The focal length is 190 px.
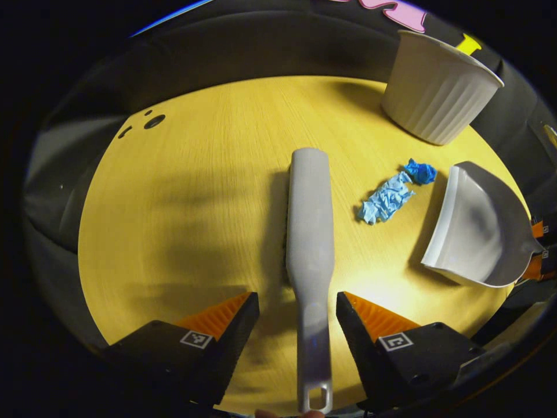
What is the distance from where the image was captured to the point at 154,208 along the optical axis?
0.190 metres

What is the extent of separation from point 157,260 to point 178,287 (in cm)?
4.2

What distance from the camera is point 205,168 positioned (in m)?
0.208

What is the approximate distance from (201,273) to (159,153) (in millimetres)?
201

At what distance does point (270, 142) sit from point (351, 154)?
0.104 meters

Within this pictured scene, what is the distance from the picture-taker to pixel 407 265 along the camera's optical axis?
15.4cm

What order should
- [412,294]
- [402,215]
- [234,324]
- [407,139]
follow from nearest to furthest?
[234,324], [412,294], [402,215], [407,139]

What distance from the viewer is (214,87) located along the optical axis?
0.293 meters

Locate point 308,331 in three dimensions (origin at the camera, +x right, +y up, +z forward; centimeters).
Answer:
(1.6, -8.6, 9.1)

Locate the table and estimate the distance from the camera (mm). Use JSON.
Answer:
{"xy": [173, 220], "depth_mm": 184}

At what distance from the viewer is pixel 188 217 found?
0.184 m

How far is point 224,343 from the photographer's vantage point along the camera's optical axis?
0.065 metres

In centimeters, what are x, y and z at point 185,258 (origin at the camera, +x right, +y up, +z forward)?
(-9.6, -5.6, 16.7)

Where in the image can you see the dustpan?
[481,229]

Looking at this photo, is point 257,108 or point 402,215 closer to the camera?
point 402,215

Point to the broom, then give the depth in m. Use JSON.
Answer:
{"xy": [309, 233], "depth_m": 0.119}

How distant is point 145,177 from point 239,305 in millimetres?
223

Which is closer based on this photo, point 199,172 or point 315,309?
point 315,309

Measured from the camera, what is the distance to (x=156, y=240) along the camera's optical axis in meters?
0.176

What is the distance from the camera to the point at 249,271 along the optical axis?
0.528 ft
